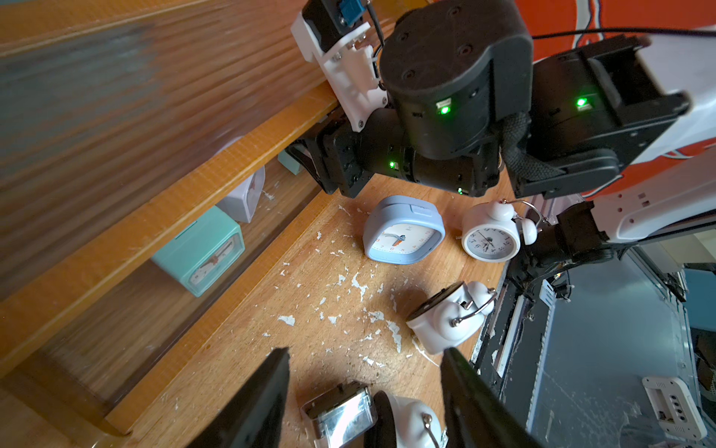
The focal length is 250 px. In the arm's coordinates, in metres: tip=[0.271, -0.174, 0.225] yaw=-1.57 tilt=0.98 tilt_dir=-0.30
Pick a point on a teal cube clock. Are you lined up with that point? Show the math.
Teal cube clock: pixel (200, 254)
Spot straight below the gripper: (284, 351)
Offset right in the image ≈ -0.084 m
Offset up in the image ≈ 0.066 m
Image right, in the arm's axes = (cos(yaw), sin(yaw)) = (cos(-1.57), sin(-1.57)) = (0.001, -1.000)
Image up, in the arm's axes = (-sin(yaw), cos(yaw)) = (1.000, 0.001)
Move = offset right × image right + offset up × image up = -0.084 × (0.001, -1.000) + 0.066 × (1.000, 0.001) = (0.066, 0.084) m
Goal = tip + move = (0.271, -0.174) + (0.066, 0.084) = (0.337, -0.090) m
Distance to move = √(0.066² + 0.084²) = 0.107 m
Lined up (within 0.02 m)? 0.107 ≥ 0.02, so no
